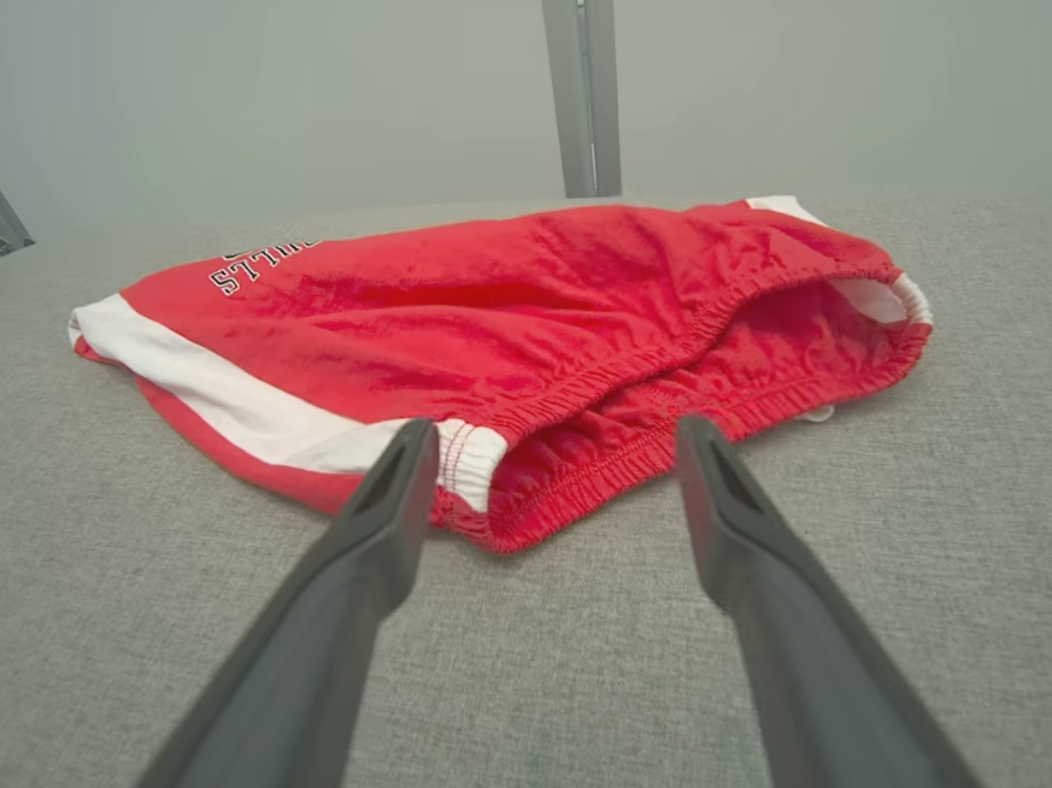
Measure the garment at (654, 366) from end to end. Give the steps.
Real size: about 31.2 cm
Edge pixels: (172, 424), (929, 333)
Size in pixels = sqrt((929 - 172)^2 + (424 - 333)^2) = 762 px
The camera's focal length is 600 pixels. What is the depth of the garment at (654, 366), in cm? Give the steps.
Depth = focal length * real size / size in pixels = 600 * 31.2 / 762 = 24.6 cm
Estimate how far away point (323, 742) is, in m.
0.062
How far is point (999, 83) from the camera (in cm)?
57.3
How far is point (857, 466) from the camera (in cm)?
20.1
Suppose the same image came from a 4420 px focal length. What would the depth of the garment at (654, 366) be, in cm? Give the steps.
Depth = focal length * real size / size in pixels = 4420 * 31.2 / 762 = 181.0 cm
